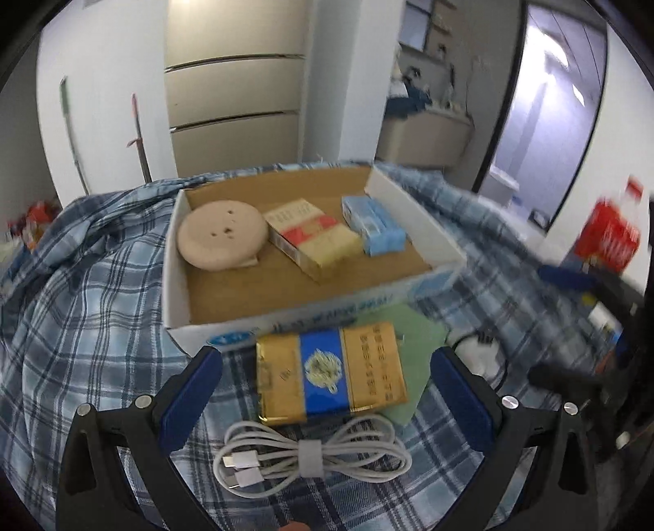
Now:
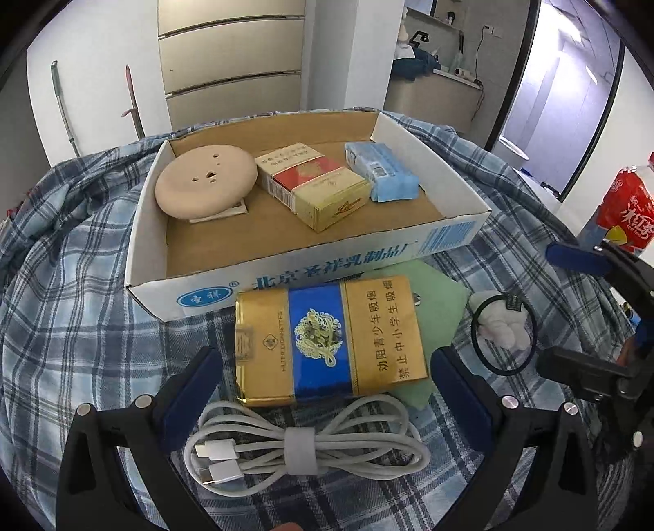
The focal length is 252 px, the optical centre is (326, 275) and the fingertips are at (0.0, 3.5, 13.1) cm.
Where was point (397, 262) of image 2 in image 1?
[387, 307]
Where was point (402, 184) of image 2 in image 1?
[391, 239]
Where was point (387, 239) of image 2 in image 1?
[377, 291]
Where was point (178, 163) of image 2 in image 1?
[197, 216]
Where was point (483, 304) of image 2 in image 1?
[459, 340]
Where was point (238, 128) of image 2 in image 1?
[247, 182]
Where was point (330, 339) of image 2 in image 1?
[332, 372]
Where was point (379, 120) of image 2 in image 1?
[372, 175]
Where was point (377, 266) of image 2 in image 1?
[369, 311]
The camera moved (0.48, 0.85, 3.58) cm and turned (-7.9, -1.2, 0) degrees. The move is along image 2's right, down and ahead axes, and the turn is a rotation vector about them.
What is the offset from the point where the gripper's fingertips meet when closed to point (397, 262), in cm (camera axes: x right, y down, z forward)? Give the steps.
In image 1: (387, 307)
Lens distortion: too large to triangulate
Depth by eye ~ 16.7 cm
Right of the camera ~ 4.9 cm
Down from the camera ~ -0.9 cm
From the fingertips = (right, down, depth) - fingertips = (4.9, -0.9, 16.7) - (0.0, 3.5, 13.1) = (4.9, -4.4, 3.6) cm
If I closed now, would that point be between the fingertips? no
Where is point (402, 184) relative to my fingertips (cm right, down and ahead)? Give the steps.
In image 1: (391, 239)
Lens distortion: too large to triangulate
Depth by eye ~ 19.5 cm
Right of the camera ~ 6.4 cm
Down from the camera ~ -7.7 cm
From the fingertips = (right, down, depth) - fingertips = (6.4, -7.7, 19.5) - (0.0, 3.5, 13.1) = (6.4, -11.2, 6.4) cm
If I closed now, would that point be between the fingertips? no
